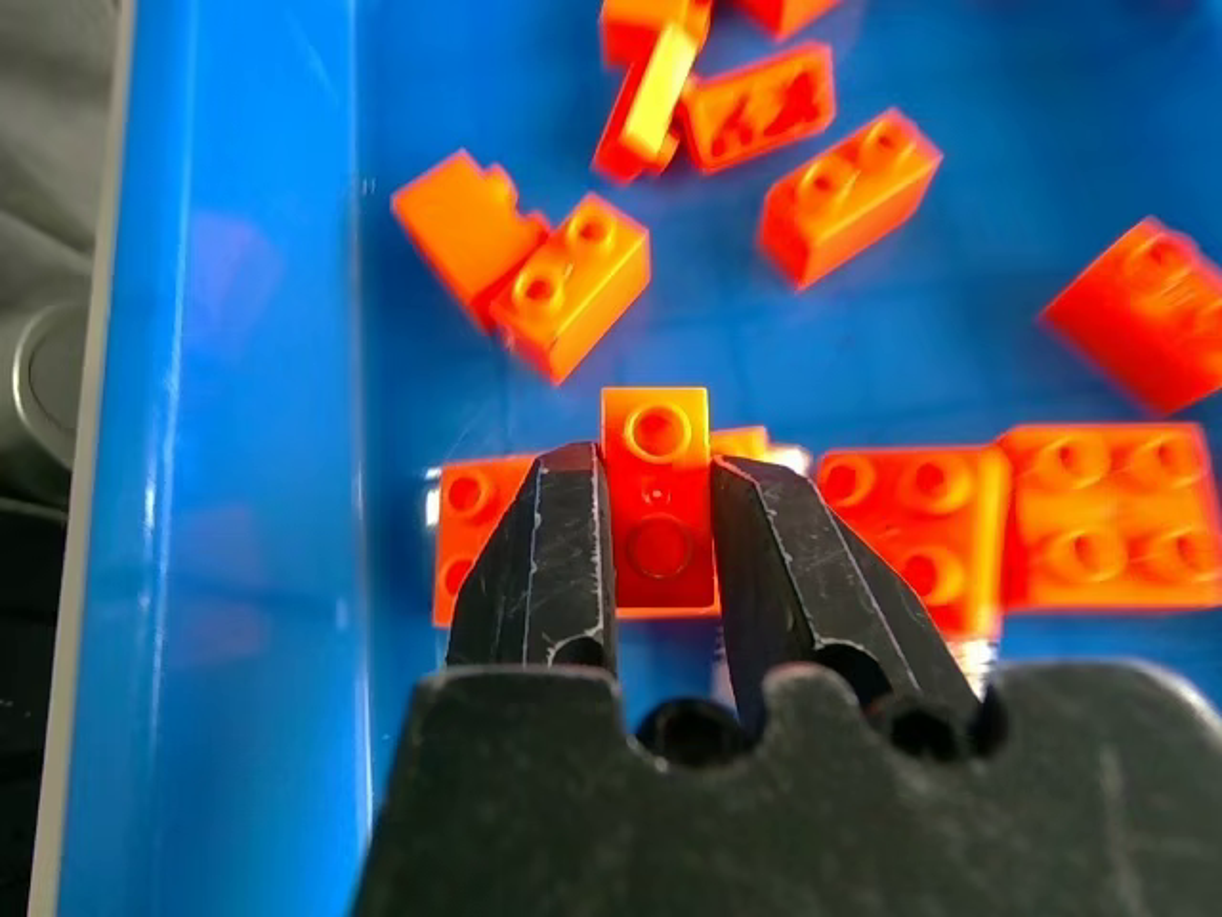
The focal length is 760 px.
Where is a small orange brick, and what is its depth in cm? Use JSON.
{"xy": [657, 499], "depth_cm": 11.8}
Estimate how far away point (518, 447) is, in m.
0.161
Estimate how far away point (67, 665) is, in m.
0.104
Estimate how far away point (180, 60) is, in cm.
13.1
